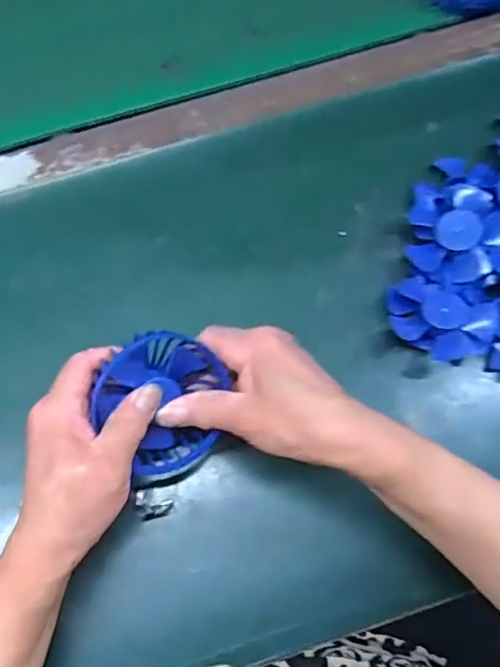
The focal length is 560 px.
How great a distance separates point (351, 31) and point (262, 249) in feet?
0.726

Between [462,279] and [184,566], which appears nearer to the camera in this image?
[184,566]

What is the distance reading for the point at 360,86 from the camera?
1.679ft

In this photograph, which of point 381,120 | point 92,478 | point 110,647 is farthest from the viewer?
point 381,120

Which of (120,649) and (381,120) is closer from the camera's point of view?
(120,649)

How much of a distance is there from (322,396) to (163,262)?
193 mm

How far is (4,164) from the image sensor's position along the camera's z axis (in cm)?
46.2

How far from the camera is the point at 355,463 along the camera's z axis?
31.6 cm

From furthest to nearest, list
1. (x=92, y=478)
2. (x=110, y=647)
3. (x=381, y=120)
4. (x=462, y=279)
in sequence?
(x=381, y=120) → (x=462, y=279) → (x=110, y=647) → (x=92, y=478)

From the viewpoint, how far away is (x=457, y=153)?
49.6 centimetres

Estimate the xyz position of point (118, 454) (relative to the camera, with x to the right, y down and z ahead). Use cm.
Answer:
(-7.5, 6.9, 30.3)

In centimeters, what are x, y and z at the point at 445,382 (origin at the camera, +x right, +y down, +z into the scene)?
(14.8, 4.0, 44.3)

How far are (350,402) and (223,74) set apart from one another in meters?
0.350

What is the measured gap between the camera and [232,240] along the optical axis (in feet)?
1.509

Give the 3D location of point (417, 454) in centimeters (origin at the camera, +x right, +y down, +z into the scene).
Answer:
(9.3, 6.9, 31.6)

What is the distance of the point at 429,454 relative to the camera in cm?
31.9

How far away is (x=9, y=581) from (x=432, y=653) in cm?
37.0

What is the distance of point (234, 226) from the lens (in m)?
0.462

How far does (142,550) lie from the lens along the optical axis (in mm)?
371

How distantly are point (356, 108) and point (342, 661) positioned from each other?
44.3 cm

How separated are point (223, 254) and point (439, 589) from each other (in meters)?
0.294

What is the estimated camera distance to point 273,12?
0.545 metres

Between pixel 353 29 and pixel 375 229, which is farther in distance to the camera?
pixel 353 29
